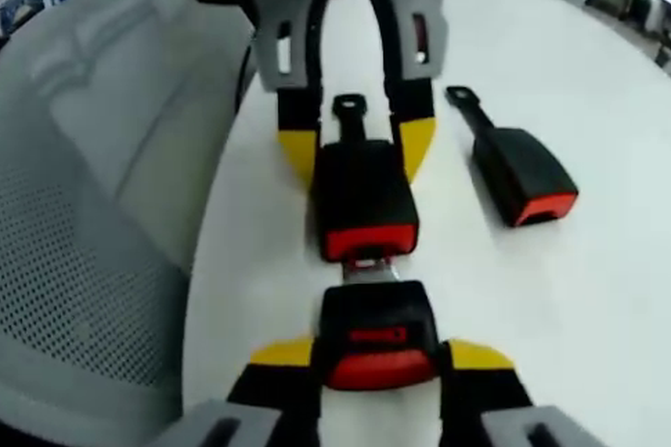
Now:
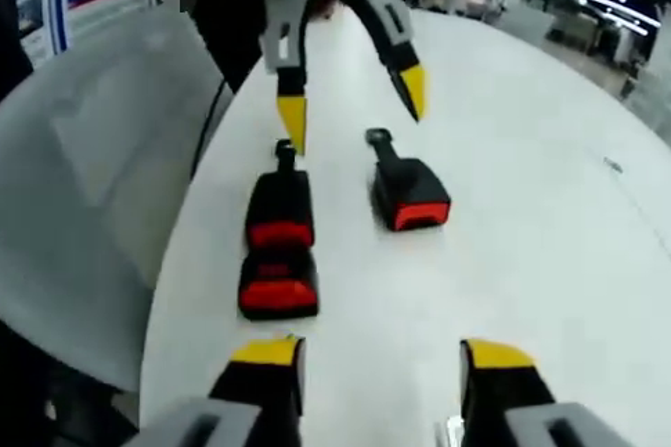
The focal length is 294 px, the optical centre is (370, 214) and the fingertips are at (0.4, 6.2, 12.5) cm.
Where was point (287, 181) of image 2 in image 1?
[360, 159]
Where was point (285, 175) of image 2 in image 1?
[354, 147]
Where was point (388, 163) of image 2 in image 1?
[495, 135]
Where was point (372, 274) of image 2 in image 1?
[498, 287]
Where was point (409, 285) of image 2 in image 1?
[538, 301]
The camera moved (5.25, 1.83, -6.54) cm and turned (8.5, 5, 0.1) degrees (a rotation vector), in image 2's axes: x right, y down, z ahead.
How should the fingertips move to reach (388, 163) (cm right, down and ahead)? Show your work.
Same point in image 1: (495, 135)
Lens distortion: too large to triangulate
Estimated depth ≈ 25.9 cm
Right of the camera = (x - centre x) * depth / focal length = (388 - 370) * 25.9 / 294 = 1.6 cm
Down from the camera = (y - centre y) * depth / focal length = (163 - 214) * 25.9 / 294 = -4.5 cm
Offset = (right, down, depth) - fingertips = (1.6, -4.5, 25.9) - (0.4, 6.2, 12.5) = (1.2, -10.7, 13.4) cm
Between the fingers? no
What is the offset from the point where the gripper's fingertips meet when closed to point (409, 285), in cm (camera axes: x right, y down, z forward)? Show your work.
Same point in image 1: (538, 301)
Lens distortion: too large to triangulate
Estimated depth ≈ 20.2 cm
Right of the camera ≈ 2.8 cm
Down from the camera ≈ 5.0 cm
Offset = (right, down, depth) - fingertips = (2.8, 5.0, 20.2) - (0.4, 6.2, 12.5) = (2.4, -1.2, 7.7) cm
Between the fingers? no
